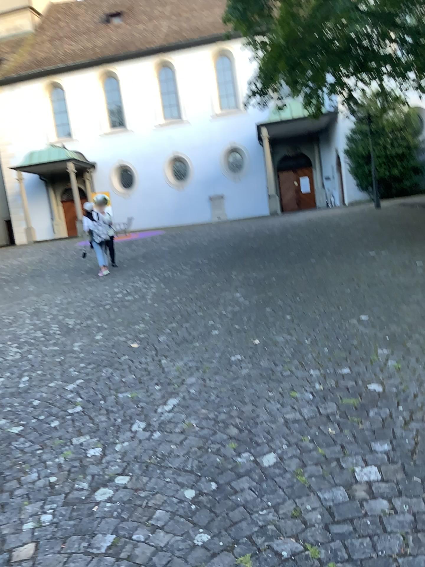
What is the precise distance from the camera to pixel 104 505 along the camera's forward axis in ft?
7.17

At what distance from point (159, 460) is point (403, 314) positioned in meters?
2.61

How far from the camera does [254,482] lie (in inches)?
85.0

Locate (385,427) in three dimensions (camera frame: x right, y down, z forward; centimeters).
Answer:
(89, 77, 241)

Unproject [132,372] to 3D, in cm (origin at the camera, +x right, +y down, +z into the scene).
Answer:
(-64, 77, 382)

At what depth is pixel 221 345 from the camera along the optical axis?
4109mm

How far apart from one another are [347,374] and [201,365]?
3.82 ft

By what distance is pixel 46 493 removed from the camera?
7.70 feet

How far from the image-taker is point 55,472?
253cm

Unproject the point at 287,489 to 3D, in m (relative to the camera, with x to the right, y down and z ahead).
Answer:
(0.34, 0.93, 2.07)

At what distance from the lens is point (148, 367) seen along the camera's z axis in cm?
387

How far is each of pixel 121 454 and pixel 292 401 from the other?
1046 millimetres

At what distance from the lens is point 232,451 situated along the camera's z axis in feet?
7.99

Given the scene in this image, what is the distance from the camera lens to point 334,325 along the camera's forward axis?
162 inches

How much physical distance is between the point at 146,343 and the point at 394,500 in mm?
2959

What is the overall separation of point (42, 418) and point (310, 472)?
76.1 inches

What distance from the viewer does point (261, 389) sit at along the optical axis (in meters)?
3.10
